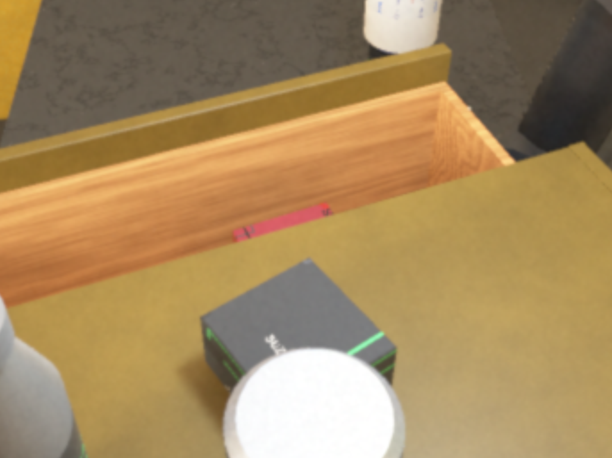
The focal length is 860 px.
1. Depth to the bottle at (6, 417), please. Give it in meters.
Approximately 0.264 metres.
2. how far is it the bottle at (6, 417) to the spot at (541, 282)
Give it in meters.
About 0.295 metres apart.
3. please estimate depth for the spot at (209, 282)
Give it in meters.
It's 0.459 metres away.
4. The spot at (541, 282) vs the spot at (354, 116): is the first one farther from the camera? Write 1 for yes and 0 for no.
0
